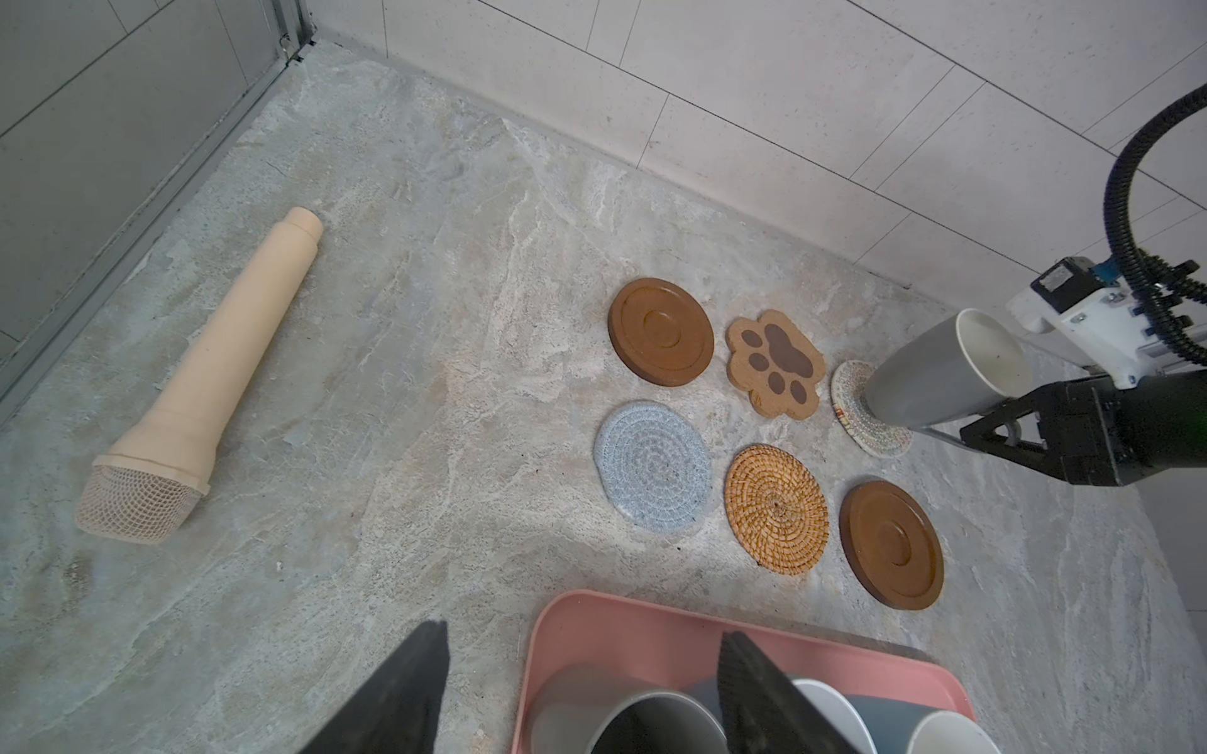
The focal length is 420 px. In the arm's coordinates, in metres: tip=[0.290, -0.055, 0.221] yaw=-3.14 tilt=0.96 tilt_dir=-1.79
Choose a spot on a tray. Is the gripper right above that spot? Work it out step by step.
Tray: pixel (621, 627)
Spot straight below the gripper: (480, 634)
Error right in the image: about 0.098 m
Error up in the image: about 0.003 m
Image right, in the arm's axes = (cos(yaw), sin(yaw)) = (cos(-3.14), sin(-3.14)) = (-1.000, -0.002)
Image up, in the arm's axes = (-sin(yaw), cos(yaw)) = (0.002, -1.000)
Move = error right * image right + error up * image up = 0.098 * (-1.000, -0.002) + 0.003 * (0.002, -1.000) = (-0.098, -0.003) m
Goal = tip + move = (0.290, -0.055) + (-0.098, -0.003) = (0.192, -0.058) m
Length of the move = sqrt((-0.098)^2 + (-0.003)^2) = 0.098 m
Lined up (within 0.02 m)? 0.098 >= 0.02, so no
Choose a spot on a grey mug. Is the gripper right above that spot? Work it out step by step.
Grey mug: pixel (934, 385)
Spot straight below the gripper: (480, 634)
Error right in the image: about 0.371 m
Error up in the image: about 0.181 m
Image right, in the arm's axes = (cos(yaw), sin(yaw)) = (cos(-3.14), sin(-3.14)) = (-1.000, -0.002)
Image up, in the arm's axes = (-sin(yaw), cos(yaw)) = (0.002, -1.000)
Move = error right * image right + error up * image up = 0.371 * (-1.000, -0.002) + 0.181 * (0.002, -1.000) = (-0.371, -0.182) m
Goal = tip + move = (0.290, -0.055) + (-0.371, -0.182) = (-0.081, -0.237) m
Length of the move = sqrt((-0.371)^2 + (-0.182)^2) = 0.413 m
Lined up (within 0.02 m)? 0.413 >= 0.02, so no
